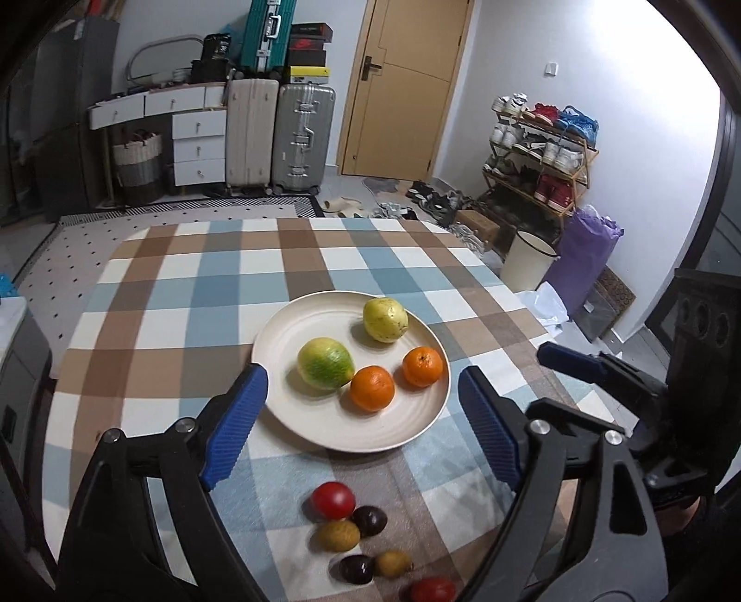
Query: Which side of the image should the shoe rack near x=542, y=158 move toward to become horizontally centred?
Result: left
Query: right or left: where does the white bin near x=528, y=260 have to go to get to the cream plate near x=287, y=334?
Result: left
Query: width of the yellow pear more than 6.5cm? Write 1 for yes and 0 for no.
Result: 0
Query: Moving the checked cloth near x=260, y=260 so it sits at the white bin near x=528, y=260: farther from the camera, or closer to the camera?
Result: farther
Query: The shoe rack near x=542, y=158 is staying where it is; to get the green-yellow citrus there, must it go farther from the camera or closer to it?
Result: farther
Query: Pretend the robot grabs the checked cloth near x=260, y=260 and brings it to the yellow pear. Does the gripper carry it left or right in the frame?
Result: right
